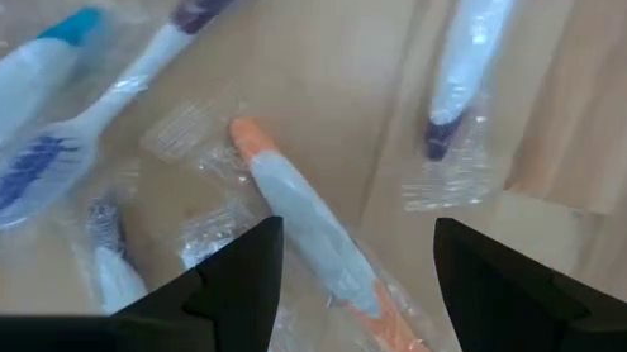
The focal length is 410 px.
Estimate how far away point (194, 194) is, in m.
0.116
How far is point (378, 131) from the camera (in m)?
0.121
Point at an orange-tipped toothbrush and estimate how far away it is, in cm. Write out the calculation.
Location: (333, 256)
Opposite edges: (315, 274), (353, 244)
Size in the image = √((353 - 315)² + (274 - 244)²) = 48 px
True size ≈ 1.5 cm
Depth = focal length · true size / size in the image = 410 · 1.5 / 48 = 12.8 cm
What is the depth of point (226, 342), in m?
0.063
